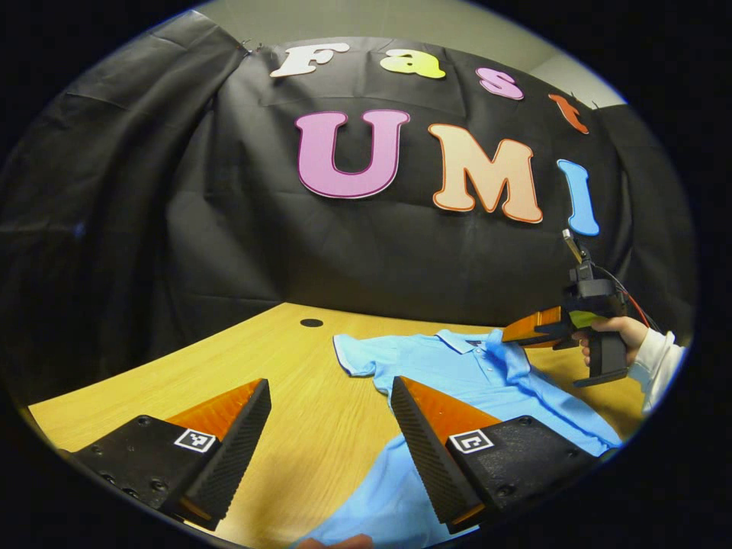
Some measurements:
[INFO] depth order point 258,411 vs point 306,164 - farther: Point 306,164
[INFO] viewer distance to point 338,116: 55.9 cm
[INFO] lens-to-point 482,245 distance: 57.3 cm
[INFO] point 167,223 distance from viewpoint: 55.5 cm
[INFO] camera range to point 293,230: 60.8 cm
